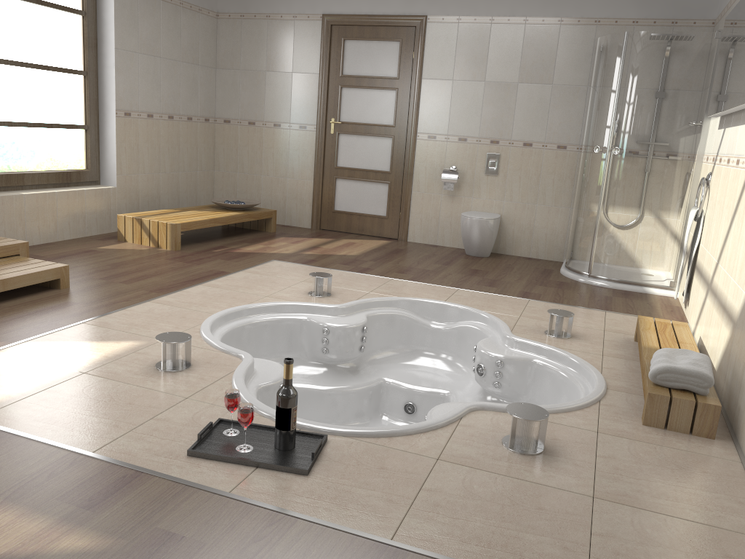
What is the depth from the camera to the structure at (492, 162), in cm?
604.5
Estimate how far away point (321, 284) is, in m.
4.098
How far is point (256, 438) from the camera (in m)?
2.127
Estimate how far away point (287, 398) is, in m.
2.088
